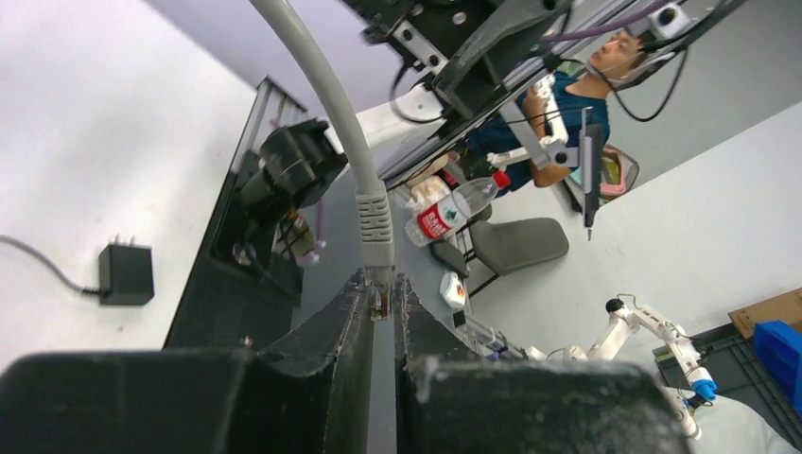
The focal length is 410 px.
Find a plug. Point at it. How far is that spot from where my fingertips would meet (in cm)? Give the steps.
Where the fingertips would meet: pixel (384, 278), depth ~ 14.9 cm
Plug: pixel (126, 262), depth ~ 34.8 cm
Ahead = object depth - fingertip depth = 34.8 - 14.9 = 19.9 cm
Right of the fingertips ~ -22.9 cm
Down from the fingertips ~ 0.9 cm
Straight-line distance = sqrt(ahead**2 + right**2 + down**2) = sqrt(19.9**2 + (-22.9)**2 + 0.9**2) = 30.4 cm
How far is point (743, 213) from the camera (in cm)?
194.2
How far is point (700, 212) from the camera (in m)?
2.086
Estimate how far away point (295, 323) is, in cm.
49.4
